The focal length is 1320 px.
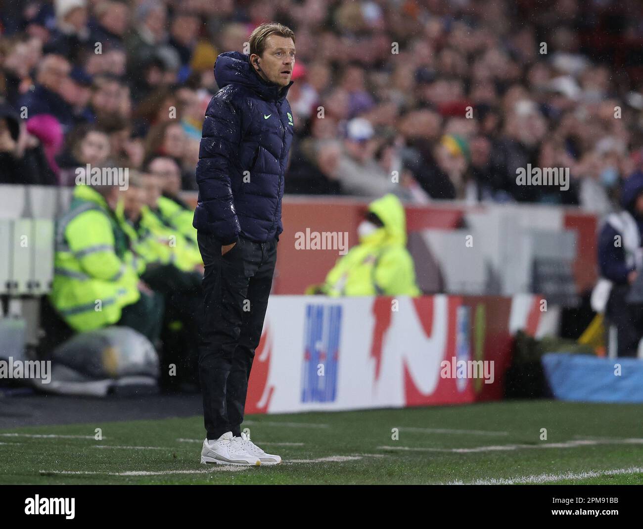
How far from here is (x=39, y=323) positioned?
11133 millimetres

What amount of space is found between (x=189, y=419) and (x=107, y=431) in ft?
3.69

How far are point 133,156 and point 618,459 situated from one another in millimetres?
5825

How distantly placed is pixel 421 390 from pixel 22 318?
3645 millimetres

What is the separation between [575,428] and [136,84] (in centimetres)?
608

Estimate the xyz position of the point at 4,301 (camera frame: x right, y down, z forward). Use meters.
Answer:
(-2.62, 0.31, 10.93)

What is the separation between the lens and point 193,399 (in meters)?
11.1

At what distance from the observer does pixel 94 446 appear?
25.4 feet

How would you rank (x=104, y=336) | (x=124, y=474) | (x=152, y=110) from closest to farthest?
(x=124, y=474) → (x=104, y=336) → (x=152, y=110)

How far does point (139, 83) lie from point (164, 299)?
3078 millimetres

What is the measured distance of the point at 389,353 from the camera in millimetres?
11914

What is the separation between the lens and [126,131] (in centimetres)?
1212

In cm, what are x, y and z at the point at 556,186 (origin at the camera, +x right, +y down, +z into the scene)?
(324, -107, 1827)

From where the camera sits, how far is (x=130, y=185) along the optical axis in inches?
467

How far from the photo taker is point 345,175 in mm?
14898

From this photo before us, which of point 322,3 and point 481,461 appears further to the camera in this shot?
point 322,3

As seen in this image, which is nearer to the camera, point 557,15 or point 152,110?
point 152,110

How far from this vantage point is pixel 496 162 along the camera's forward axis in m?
17.6

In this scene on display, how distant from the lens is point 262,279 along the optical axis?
6996 millimetres

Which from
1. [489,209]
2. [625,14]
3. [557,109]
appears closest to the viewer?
[489,209]

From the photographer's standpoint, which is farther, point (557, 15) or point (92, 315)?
point (557, 15)

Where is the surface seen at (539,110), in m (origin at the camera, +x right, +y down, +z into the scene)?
(3.33, -2.36, 20.22)

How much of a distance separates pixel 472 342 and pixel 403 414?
5.98 ft
